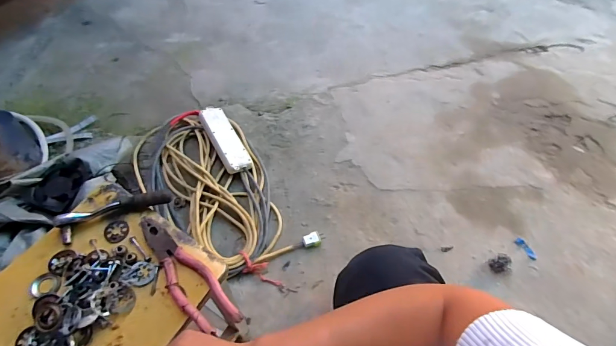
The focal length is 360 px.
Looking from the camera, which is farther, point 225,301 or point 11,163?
point 11,163

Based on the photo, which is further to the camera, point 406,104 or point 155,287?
point 406,104

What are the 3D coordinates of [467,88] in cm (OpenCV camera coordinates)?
(54.1, -28.8, 123.6)

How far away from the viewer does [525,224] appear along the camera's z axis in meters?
1.02

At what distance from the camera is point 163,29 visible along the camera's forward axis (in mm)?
1455

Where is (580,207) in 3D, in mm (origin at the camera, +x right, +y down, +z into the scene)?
(792, 101, 1057)

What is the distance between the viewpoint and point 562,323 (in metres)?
0.87

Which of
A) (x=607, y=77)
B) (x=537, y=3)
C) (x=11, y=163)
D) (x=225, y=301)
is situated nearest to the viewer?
(x=225, y=301)

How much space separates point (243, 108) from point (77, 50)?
656 millimetres

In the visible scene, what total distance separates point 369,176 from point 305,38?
63.9 cm

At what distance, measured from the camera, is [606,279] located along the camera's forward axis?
0.94 metres

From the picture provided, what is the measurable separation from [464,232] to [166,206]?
31.60 inches

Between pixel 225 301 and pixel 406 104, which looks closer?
pixel 225 301

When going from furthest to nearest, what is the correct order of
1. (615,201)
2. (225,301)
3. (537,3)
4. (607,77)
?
(537,3) > (607,77) > (615,201) > (225,301)

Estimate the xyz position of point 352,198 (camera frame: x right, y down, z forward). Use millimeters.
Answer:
(129, 72, 1046)

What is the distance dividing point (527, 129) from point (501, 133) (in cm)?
8.7

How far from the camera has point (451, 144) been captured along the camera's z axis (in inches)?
44.34

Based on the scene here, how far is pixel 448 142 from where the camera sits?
3.706ft

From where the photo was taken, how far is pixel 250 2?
5.079 ft

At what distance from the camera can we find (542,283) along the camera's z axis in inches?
36.62

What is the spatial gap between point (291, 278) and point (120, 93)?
88.1 cm

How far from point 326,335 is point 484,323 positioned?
0.459 feet

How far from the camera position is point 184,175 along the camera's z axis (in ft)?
3.43
